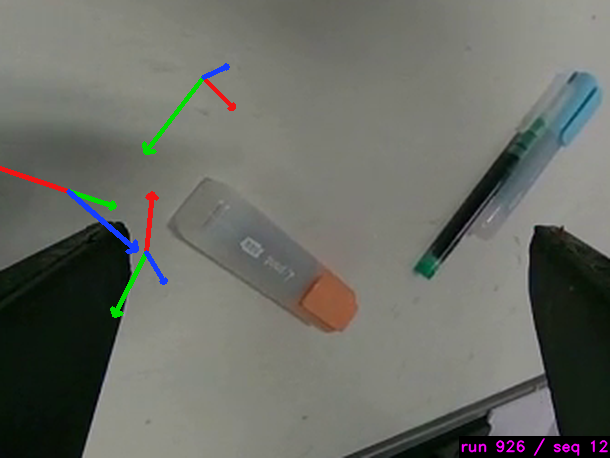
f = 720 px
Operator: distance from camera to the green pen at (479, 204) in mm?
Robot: 392 millimetres
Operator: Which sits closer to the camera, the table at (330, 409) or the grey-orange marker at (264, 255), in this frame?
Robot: The grey-orange marker
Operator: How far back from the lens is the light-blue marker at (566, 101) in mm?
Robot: 405 millimetres
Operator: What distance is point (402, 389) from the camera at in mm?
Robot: 448 millimetres
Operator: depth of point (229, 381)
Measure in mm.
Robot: 319 millimetres
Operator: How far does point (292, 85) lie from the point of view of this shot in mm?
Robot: 256 millimetres
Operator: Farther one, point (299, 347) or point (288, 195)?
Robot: Point (299, 347)
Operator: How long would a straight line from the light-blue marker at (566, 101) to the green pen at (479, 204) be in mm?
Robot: 84 millimetres
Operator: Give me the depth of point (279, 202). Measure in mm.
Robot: 283 millimetres
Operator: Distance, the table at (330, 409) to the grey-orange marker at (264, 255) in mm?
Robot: 152 millimetres
